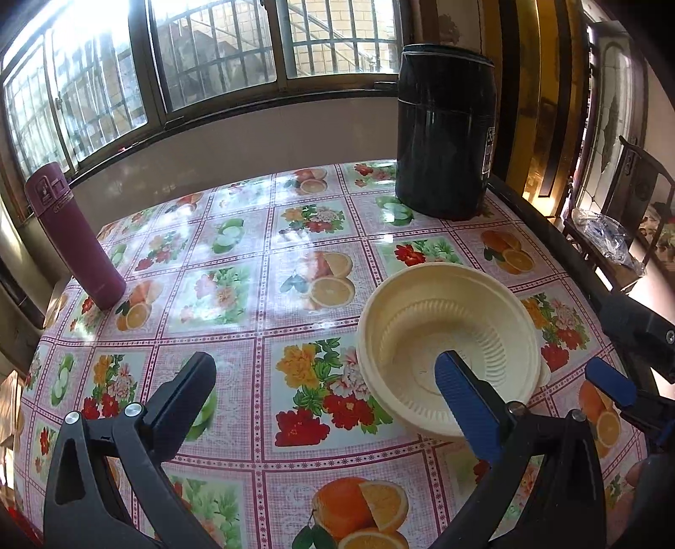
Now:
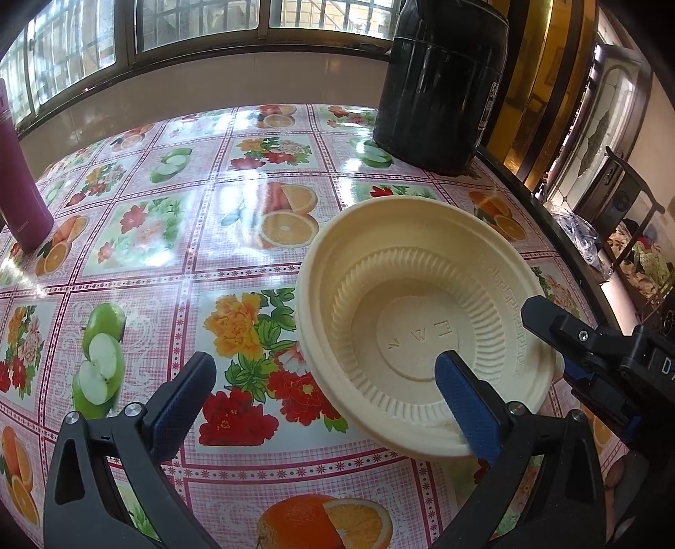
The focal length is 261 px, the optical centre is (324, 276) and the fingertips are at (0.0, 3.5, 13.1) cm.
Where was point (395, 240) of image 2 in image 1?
[419, 296]
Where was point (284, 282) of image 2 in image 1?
[332, 334]
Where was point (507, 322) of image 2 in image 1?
[508, 347]
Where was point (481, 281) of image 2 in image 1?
[487, 318]
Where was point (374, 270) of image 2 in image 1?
[406, 320]
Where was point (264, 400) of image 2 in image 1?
[320, 415]
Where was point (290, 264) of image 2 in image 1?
[335, 321]
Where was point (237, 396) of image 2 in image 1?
[302, 413]
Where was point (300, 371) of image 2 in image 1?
[344, 394]
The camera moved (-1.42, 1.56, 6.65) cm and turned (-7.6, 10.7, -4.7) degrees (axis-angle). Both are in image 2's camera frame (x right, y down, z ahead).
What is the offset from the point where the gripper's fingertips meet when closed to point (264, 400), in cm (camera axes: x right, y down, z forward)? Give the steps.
Same point in image 1: (320, 415)
Lens distortion: too large to triangulate
Depth ≈ 12.0 cm
Right of the camera ≈ -3.1 cm
Down from the camera ≈ 6.3 cm
Offset = (right, down, depth) − fingertips = (-3.1, 6.3, 12.0) − (0.0, 3.5, 13.1) = (-3.1, 2.8, -1.1) cm
Between the fingers? no
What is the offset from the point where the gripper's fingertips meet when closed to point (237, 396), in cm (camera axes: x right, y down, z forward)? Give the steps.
Same point in image 1: (302, 413)
Lens distortion: too large to triangulate
Depth ≈ 11.9 cm
Right of the camera ≈ -4.5 cm
Down from the camera ≈ 6.1 cm
Offset = (right, down, depth) − fingertips = (-4.5, 6.1, 11.9) − (0.0, 3.5, 13.1) = (-4.5, 2.6, -1.2) cm
Between the fingers? no
